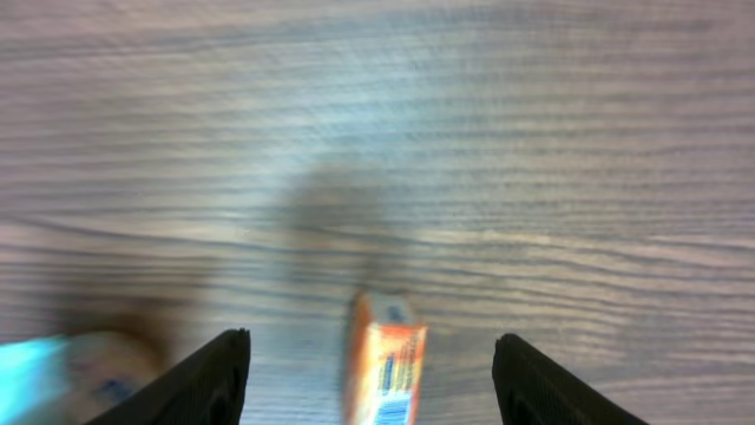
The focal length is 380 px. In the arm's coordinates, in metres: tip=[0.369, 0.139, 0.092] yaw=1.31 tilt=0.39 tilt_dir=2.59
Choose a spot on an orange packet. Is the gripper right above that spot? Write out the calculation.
Orange packet: at (389, 331)
Where the gripper would land: (352, 267)
Offset right in the image ~ 0.012 m
Offset up in the image ~ -0.014 m
Image right, in the arm's axes = (cos(yaw), sin(yaw)) = (cos(1.31), sin(1.31)) = (0.258, 0.966)
Image up, in the arm's axes = (-sin(yaw), cos(yaw)) = (-0.966, 0.258)
Move = offset right * image right + offset up * image up = 0.012 * (0.258, 0.966) + (-0.014) * (-0.966, 0.258) = (0.017, 0.008) m
Target = tip + move = (0.369, 0.139) + (0.017, 0.008) = (0.386, 0.147) m
Distance to move = sqrt(0.017**2 + 0.008**2) = 0.019 m
Lined up (within 0.02 m)? 0.019 < 0.02, so yes
